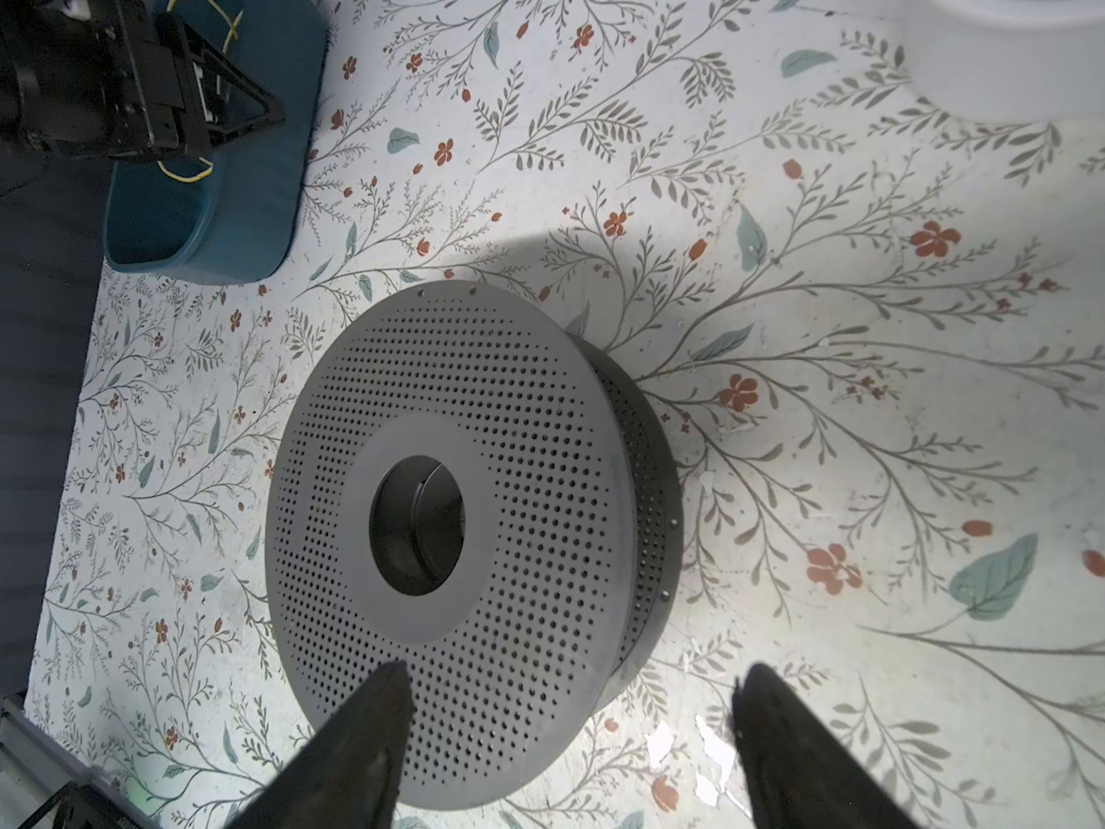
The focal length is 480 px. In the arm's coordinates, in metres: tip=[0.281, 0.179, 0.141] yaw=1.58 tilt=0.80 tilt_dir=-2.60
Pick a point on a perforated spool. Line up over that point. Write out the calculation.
Perforated spool: at (454, 378)
Spot straight below the gripper: (706, 596)
Error right in the image ≈ -0.084 m
Error up in the image ≈ 0.085 m
Image right, in the arm's axes = (cos(yaw), sin(yaw)) = (cos(1.58), sin(1.58)) = (-0.009, 1.000)
Image up, in the arm's axes = (-sin(yaw), cos(yaw)) = (-1.000, -0.009)
Move = error right × image right + error up × image up = -0.084 × (-0.009, 1.000) + 0.085 × (-1.000, -0.009) = (-0.084, -0.085) m
Goal = tip + move = (0.281, 0.179) + (-0.084, -0.085) = (0.197, 0.094) m
Length of the move = √((-0.084)² + (-0.085)²) = 0.120 m
Already lined up (within 0.02 m)? 0.120 ≥ 0.02, so no
